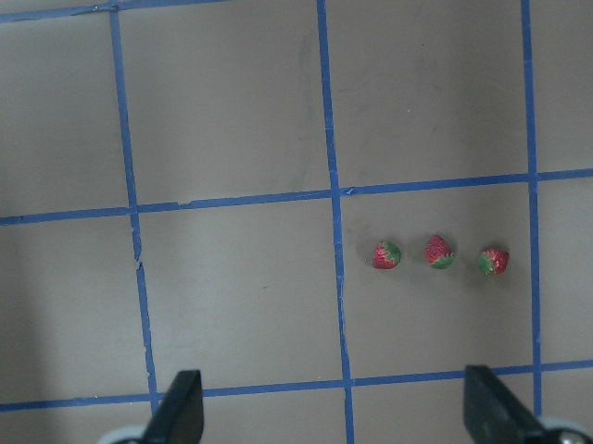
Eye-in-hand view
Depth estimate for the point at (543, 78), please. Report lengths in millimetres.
Roughly 503 millimetres.
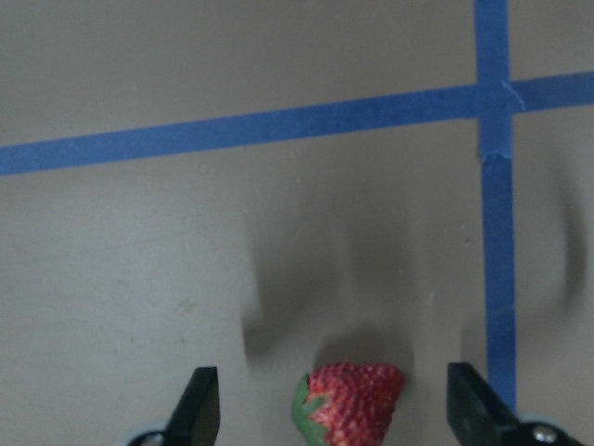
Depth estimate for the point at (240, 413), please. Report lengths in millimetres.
Roughly 167 millimetres.
